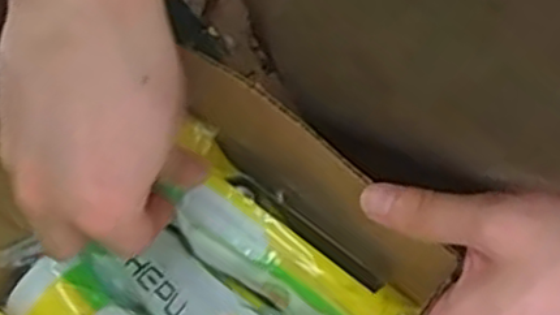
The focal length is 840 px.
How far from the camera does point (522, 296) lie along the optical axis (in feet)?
1.017

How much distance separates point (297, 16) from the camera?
306mm

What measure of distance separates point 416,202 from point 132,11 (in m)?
0.131

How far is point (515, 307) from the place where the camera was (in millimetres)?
313

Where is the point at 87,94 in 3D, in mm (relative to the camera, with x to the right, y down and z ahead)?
(-69, -23, 318)

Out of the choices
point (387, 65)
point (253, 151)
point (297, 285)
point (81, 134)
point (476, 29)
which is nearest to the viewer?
point (476, 29)

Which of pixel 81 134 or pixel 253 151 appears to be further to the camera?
pixel 253 151

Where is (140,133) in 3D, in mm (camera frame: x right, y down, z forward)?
(-53, -10, 331)

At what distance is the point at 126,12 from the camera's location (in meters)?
0.307

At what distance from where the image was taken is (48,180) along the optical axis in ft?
1.091

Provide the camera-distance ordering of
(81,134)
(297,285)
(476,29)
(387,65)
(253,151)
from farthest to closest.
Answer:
(253,151) > (297,285) > (81,134) > (387,65) > (476,29)

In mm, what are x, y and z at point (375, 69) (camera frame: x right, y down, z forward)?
(34, -31, 290)

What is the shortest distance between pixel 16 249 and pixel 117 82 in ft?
0.517

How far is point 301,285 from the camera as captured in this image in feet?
1.274

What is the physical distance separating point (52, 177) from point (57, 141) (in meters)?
0.015

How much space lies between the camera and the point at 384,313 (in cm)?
38.0

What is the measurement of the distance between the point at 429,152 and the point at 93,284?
204 millimetres

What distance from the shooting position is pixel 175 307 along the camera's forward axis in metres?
0.421

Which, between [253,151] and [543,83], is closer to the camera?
[543,83]

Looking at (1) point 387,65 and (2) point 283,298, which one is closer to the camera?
(1) point 387,65

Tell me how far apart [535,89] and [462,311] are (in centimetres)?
11.3

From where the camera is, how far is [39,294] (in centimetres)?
44.9

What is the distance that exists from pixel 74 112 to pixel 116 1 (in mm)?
45
